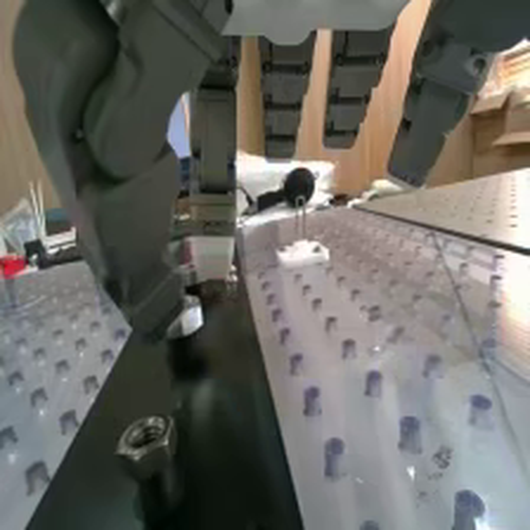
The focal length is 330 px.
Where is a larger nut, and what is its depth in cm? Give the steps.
Pixel: (147, 446)
Endpoints: (117, 448), (173, 448)
Apparent size = 173 - 117 = 56 px
True size ≈ 1.4 cm
Depth = focal length · true size / apparent size = 330 · 1.4 / 56 = 8.2 cm
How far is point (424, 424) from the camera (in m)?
0.100
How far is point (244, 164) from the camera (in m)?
1.156
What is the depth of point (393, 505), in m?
0.080
